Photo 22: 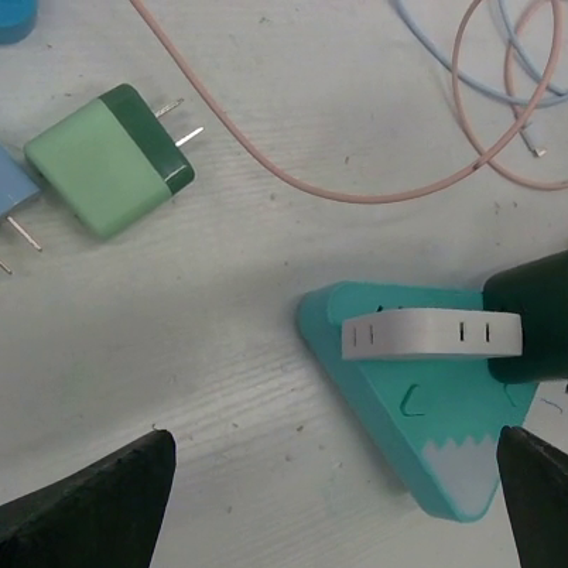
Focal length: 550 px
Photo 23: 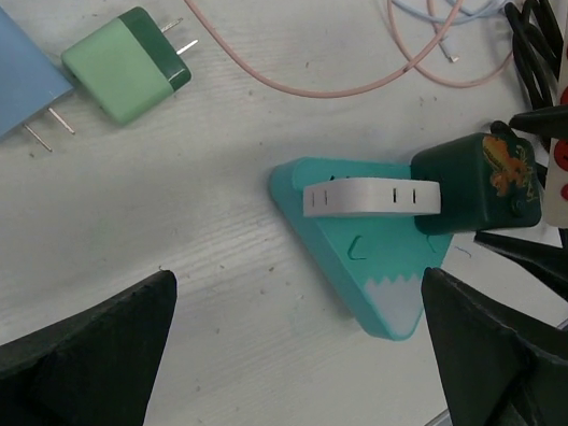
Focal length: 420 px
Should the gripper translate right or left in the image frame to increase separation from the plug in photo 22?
right

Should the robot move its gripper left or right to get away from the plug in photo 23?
right

